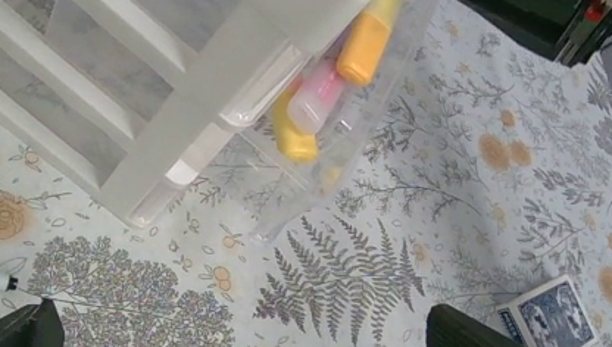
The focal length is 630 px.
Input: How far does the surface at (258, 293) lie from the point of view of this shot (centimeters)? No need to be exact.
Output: approx. 42 cm
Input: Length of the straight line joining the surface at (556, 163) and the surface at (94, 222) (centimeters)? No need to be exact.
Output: approx. 49 cm
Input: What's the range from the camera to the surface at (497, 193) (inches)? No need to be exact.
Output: approx. 24 in
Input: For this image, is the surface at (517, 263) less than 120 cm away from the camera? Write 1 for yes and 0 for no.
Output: 1
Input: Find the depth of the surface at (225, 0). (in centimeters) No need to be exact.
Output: approx. 26 cm
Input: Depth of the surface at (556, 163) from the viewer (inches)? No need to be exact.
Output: approx. 27 in
